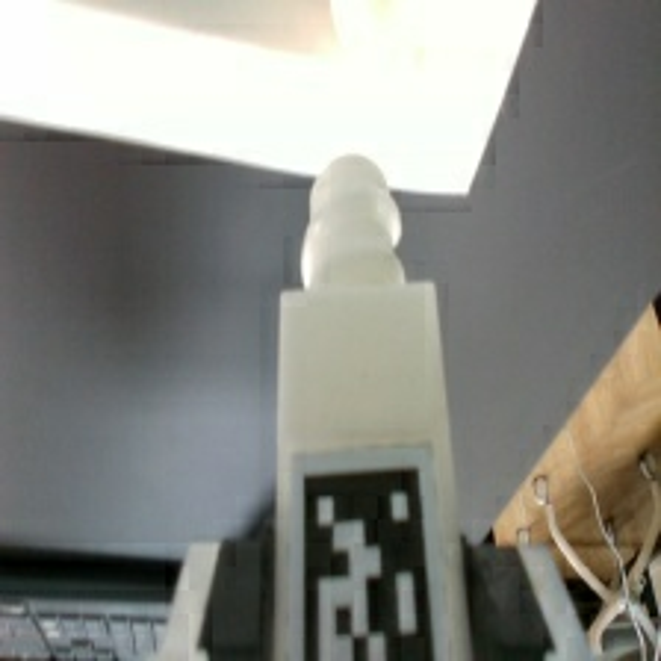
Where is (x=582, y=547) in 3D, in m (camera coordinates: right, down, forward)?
(1.377, 0.696, 2.604)

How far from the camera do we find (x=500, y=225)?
0.225 metres

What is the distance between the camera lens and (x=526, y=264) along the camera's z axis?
0.239 meters

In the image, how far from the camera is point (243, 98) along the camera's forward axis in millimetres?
145

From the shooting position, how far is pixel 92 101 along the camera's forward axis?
5.64 inches

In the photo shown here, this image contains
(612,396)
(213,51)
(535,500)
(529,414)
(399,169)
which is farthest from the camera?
(535,500)

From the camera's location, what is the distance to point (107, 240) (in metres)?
0.214

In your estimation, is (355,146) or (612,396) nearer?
(355,146)

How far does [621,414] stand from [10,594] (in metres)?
2.190

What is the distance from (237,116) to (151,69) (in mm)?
26

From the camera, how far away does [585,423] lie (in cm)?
200.0

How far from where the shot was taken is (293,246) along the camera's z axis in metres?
0.223

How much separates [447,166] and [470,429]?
0.181 m

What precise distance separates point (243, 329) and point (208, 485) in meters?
0.116

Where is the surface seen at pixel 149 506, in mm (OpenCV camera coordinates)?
(-139, 76, 349)

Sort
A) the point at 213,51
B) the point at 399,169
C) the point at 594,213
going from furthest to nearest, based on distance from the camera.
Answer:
the point at 594,213 → the point at 399,169 → the point at 213,51

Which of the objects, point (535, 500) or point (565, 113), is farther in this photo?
point (535, 500)

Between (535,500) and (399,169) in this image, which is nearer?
(399,169)

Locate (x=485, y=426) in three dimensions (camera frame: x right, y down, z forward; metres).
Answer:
(0.103, 0.039, 0.320)

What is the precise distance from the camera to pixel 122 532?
1.208 feet

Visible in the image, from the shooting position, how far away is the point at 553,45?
17.8cm

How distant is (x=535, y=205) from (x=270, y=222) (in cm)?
12.4

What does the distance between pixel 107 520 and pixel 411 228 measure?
0.273 metres
